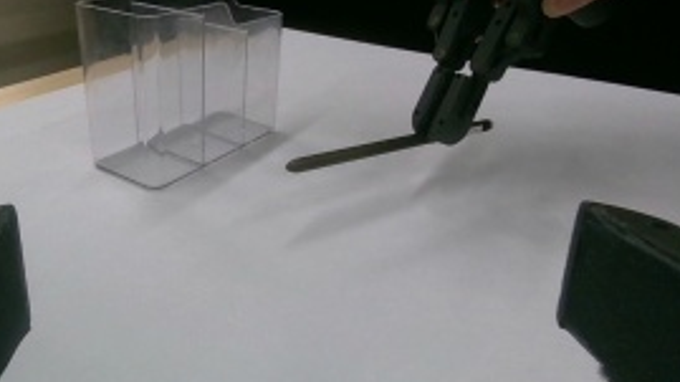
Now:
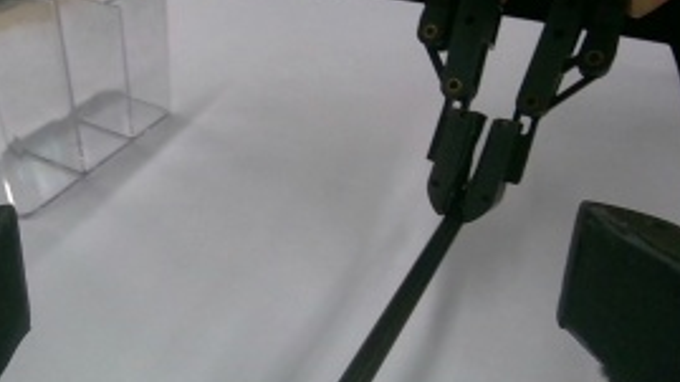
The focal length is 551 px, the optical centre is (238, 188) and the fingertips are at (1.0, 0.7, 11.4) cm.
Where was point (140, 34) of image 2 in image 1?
[259, 58]
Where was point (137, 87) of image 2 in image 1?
[250, 110]
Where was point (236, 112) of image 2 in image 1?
[329, 133]
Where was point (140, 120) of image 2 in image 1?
[250, 132]
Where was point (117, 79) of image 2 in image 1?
[237, 95]
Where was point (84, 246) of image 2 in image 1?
[201, 215]
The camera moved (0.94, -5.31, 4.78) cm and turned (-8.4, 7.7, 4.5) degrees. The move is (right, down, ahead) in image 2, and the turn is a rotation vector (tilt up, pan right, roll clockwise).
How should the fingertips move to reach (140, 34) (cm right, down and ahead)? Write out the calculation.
In image 1: (259, 58)
Lens distortion: small
With the camera's turn undone = (259, 58) rotated by (8.4, -7.7, -4.5) degrees = (170, -30)
Shift in y = -30 - 34 = -64 px
Pixels from centre = -30 - 188 = -218 px
Depth = (focal length * move down - pixels from centre * move ahead) / shift = (551 * (-5.31) - (-218) * 4.78) / (-64) = (-2925.81 - (-1042.04)) / (-64) = -1883.77 / (-64) = 29.4 cm
Right of the camera = (x - centre x) * depth / focal length = (140 - 238) * 29.4 / 551 = -5.2 cm
Down from the camera = (y - centre y) * depth / focal length = (34 - 188) * 29.4 / 551 = -8.2 cm
Offset = (right, down, depth) - fingertips = (-5.2, -8.2, 29.4) - (1.0, 0.7, 11.4) = (-6.2, -8.9, 18.0) cm
Between the fingers? no
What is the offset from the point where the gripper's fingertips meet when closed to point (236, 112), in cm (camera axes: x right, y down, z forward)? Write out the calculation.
In image 1: (329, 133)
Lens distortion: small
With the camera's turn undone = (329, 133) rotated by (8.4, -7.7, -4.5) degrees = (248, 47)
Shift in y = 47 - 112 = -65 px
Pixels from centre = 47 - 188 = -141 px
Depth = (focal length * move down - pixels from centre * move ahead) / shift = (551 * (-5.31) - (-141) * 4.78) / (-65) = (-2925.81 - (-673.98)) / (-65) = -2251.83 / (-65) = 34.6 cm
Right of the camera = (x - centre x) * depth / focal length = (236 - 238) * 34.6 / 551 = -0.1 cm
Down from the camera = (y - centre y) * depth / focal length = (112 - 188) * 34.6 / 551 = -4.8 cm
Offset = (right, down, depth) - fingertips = (-0.1, -4.8, 34.6) - (1.0, 0.7, 11.4) = (-1.1, -5.5, 23.2) cm
Between the fingers? no
